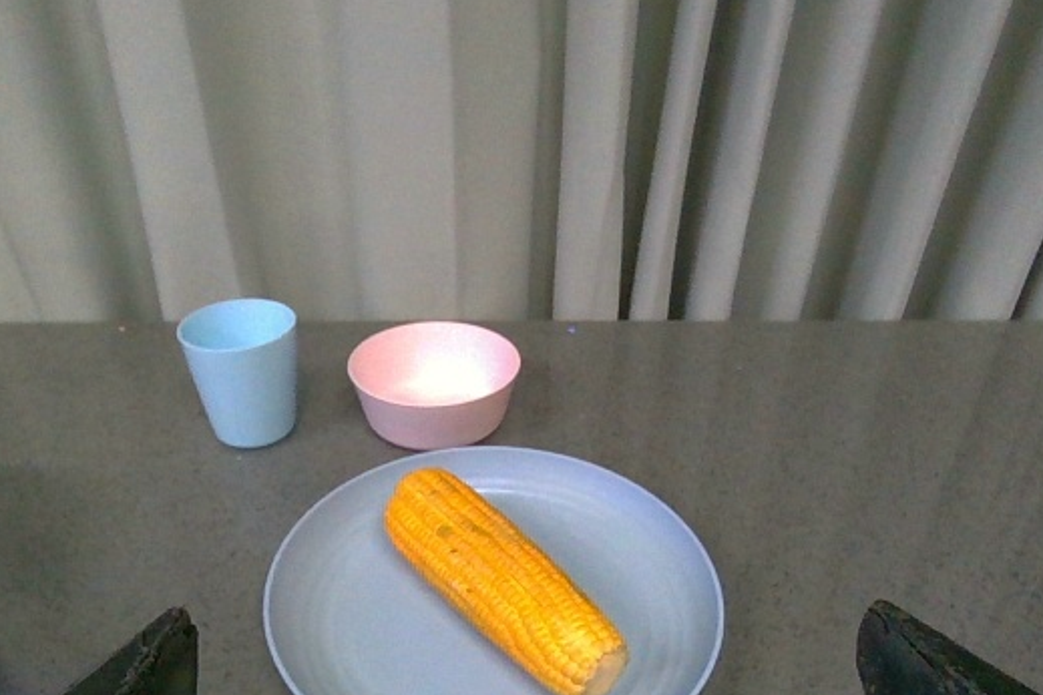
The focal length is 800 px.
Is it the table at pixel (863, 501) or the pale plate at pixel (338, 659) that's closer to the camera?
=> Of the table at pixel (863, 501) and the pale plate at pixel (338, 659), the lower depth value goes to the pale plate.
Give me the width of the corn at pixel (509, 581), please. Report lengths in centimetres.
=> Side to side, the width of the corn at pixel (509, 581) is about 4.7 centimetres.
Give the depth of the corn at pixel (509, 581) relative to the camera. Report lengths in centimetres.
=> Looking through the camera, the corn at pixel (509, 581) is about 36.8 centimetres away.
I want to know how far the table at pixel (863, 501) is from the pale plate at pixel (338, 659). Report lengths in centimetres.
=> The segment joining the table at pixel (863, 501) and the pale plate at pixel (338, 659) has a length of 33.5 centimetres.
